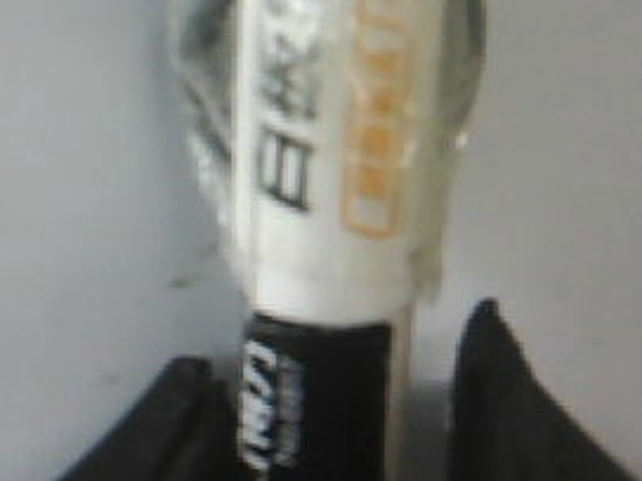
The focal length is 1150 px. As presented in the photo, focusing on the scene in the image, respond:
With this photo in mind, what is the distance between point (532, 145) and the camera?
119 millimetres

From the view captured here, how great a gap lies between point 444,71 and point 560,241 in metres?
0.04

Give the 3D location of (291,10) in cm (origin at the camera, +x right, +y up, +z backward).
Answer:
(-0.2, 1.7, -8.4)

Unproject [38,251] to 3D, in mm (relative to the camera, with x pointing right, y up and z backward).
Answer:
(-28, -1, -117)

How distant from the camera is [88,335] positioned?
12.1cm

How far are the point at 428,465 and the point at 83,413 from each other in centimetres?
3.8

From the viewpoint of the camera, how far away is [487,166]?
0.12 m

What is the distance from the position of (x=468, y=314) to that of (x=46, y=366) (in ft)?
0.15

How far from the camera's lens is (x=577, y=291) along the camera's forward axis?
125 millimetres

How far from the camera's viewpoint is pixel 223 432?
0.11m

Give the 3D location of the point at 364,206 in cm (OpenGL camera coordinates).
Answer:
(0.3, 0.3, -8.8)

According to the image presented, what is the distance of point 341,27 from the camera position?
0.272ft

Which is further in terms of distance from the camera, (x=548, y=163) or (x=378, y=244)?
(x=548, y=163)

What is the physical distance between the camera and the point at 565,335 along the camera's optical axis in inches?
4.99

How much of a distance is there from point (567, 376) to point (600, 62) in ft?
0.12

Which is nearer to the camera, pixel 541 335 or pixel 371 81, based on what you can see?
pixel 371 81

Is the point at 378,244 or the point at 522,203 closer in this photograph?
the point at 378,244

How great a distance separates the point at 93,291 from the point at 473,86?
0.04 metres

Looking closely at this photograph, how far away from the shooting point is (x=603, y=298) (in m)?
0.13

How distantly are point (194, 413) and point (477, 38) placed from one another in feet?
0.14

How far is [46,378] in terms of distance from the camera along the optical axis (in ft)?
0.40
